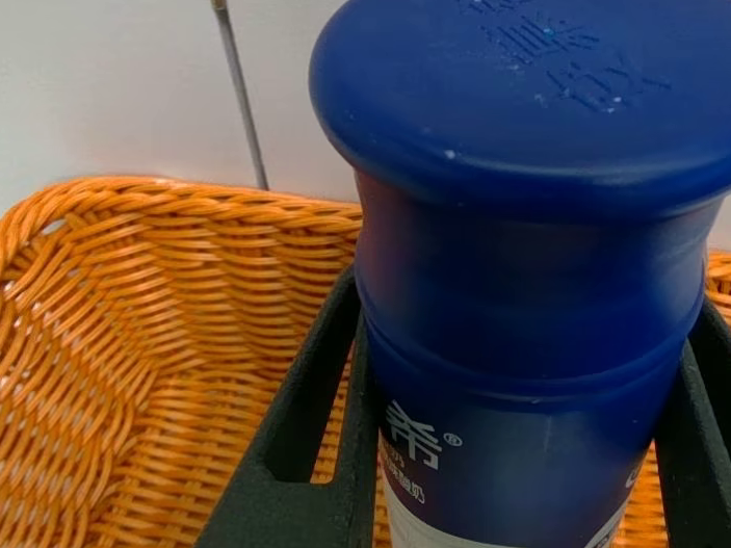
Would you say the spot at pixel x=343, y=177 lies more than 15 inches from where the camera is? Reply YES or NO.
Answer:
NO.
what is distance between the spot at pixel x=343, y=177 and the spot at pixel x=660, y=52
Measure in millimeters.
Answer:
Around 189 millimeters.
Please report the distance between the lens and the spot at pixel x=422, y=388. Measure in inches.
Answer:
Around 3.3 inches.
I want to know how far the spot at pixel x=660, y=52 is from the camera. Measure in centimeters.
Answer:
Around 6.8 centimeters.
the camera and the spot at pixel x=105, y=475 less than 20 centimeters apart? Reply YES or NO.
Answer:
NO.
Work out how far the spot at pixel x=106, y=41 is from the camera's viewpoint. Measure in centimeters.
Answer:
Around 22.6 centimeters.
